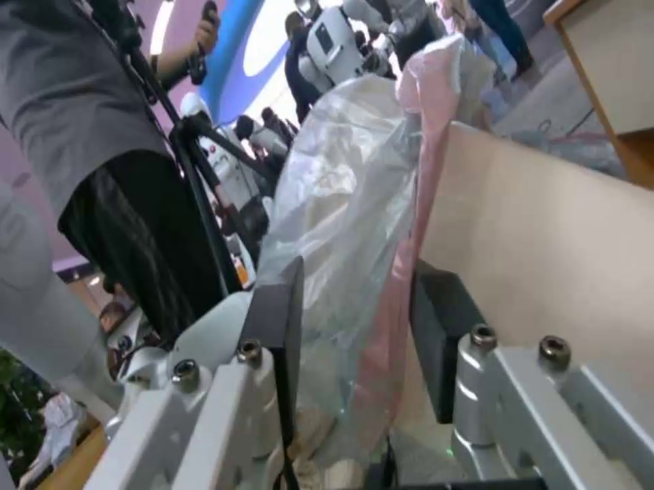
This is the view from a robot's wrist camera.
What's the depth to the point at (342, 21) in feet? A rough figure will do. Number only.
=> 6
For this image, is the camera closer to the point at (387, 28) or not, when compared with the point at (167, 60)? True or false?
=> False
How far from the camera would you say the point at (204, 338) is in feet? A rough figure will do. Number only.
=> 2
